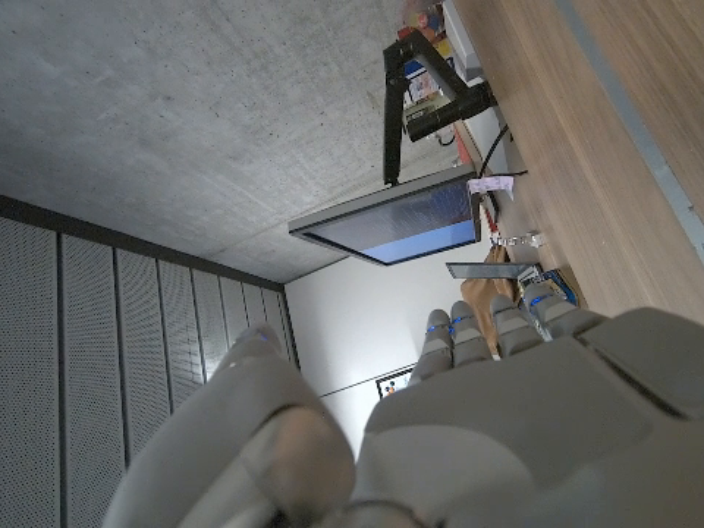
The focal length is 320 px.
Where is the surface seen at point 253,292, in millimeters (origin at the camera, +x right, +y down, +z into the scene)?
(-663, 189, 2368)

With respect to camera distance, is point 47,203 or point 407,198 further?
point 47,203

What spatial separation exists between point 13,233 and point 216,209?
65.2cm

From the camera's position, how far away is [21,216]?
4.461ft

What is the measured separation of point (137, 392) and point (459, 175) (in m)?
1.53

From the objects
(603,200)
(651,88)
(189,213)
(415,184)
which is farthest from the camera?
(189,213)

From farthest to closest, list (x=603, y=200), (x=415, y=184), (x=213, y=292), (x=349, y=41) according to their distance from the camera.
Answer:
(x=213, y=292)
(x=349, y=41)
(x=415, y=184)
(x=603, y=200)

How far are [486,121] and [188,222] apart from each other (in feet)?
4.75

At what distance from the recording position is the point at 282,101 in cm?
121.9

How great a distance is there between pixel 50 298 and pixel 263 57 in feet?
3.60

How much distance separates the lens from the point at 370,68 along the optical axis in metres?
1.18

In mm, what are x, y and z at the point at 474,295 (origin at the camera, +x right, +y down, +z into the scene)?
(678, 160, 1701)

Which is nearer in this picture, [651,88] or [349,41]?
[651,88]

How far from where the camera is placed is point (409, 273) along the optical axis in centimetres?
234.3

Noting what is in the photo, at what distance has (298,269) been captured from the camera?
8.461 feet

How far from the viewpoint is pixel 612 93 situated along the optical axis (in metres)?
0.23

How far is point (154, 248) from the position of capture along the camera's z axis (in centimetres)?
180.3

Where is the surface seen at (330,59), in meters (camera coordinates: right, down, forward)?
(-0.059, -0.612, 1.114)

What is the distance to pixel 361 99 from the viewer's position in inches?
50.46

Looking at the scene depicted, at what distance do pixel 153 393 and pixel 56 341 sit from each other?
0.39 meters

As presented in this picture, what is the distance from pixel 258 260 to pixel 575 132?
2.14 metres

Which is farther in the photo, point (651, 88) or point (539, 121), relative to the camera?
point (539, 121)

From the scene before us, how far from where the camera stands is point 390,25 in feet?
3.45
